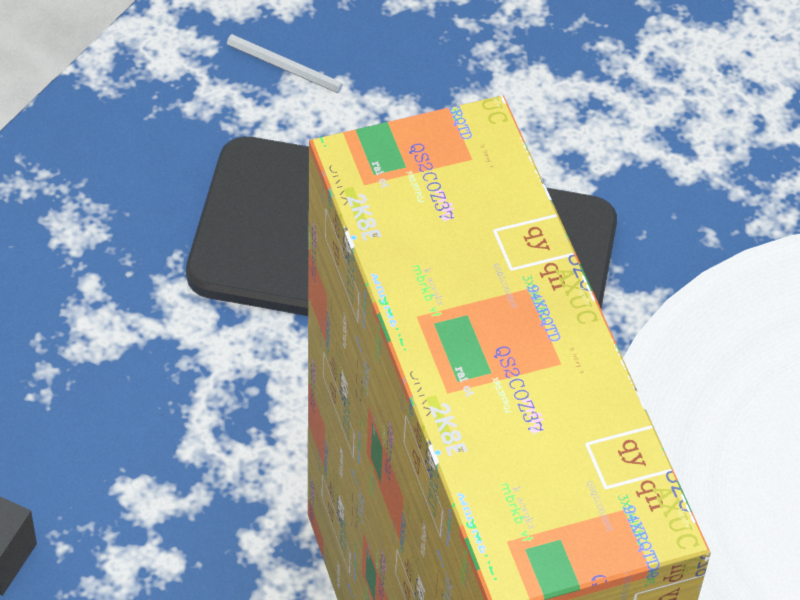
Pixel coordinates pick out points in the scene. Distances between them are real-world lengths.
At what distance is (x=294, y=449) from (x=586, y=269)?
4.89 inches

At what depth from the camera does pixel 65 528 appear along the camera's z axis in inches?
32.04

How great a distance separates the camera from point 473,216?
0.64 meters

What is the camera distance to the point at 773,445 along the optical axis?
837 millimetres

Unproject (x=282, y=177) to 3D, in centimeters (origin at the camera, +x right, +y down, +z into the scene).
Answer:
(-4.2, -4.4, 89.1)

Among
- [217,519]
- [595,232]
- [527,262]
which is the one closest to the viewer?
[527,262]

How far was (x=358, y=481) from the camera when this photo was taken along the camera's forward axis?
27.97 inches

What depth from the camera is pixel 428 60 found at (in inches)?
36.86

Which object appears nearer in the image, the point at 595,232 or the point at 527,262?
the point at 527,262

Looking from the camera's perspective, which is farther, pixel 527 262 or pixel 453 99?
pixel 453 99

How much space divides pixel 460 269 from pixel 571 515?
3.02 inches

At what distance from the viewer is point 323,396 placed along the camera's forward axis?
0.73 metres

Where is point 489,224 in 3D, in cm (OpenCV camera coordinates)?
(2.3, -2.0, 64.3)

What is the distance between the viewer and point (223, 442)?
32.87 inches

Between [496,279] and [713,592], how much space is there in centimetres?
20.5

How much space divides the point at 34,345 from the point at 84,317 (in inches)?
0.80

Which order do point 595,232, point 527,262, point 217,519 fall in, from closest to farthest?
point 527,262 < point 217,519 < point 595,232

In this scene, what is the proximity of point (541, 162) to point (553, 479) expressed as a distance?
1.066ft

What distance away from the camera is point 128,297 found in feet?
2.85

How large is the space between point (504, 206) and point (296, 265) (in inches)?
9.10

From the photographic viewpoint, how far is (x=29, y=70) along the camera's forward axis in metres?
1.80

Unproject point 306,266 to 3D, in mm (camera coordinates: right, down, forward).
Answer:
(-33, -12, 868)

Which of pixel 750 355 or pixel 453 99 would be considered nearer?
pixel 750 355
